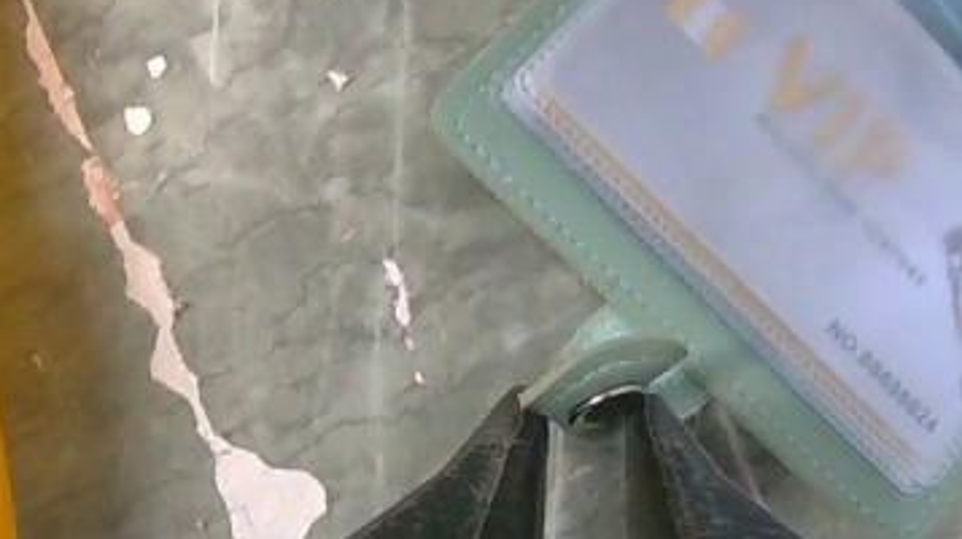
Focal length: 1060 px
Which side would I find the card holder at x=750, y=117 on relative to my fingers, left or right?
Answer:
right
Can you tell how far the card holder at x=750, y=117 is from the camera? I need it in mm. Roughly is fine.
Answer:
172 millimetres
